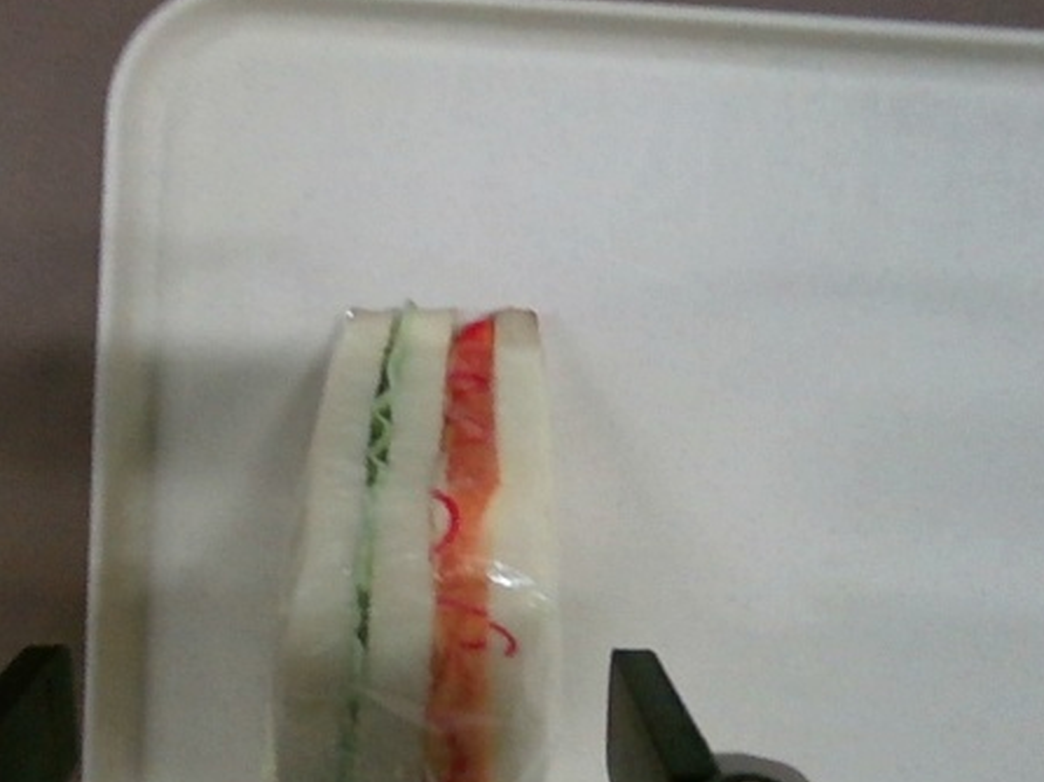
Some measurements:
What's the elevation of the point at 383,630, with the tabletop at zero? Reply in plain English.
Its height is 88 millimetres.
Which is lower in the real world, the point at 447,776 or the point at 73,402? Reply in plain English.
The point at 73,402 is lower.
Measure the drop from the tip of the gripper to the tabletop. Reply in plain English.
The drop is 72 millimetres.
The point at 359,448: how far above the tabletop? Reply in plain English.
It's 56 millimetres up.
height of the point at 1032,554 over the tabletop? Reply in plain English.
Its height is 0 millimetres.
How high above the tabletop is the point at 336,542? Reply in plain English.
It's 76 millimetres up.
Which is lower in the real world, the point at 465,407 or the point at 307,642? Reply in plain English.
It's the point at 465,407.
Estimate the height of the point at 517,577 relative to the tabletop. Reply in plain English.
It's 83 millimetres up.
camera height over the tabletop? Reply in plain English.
The camera is at 231 millimetres.
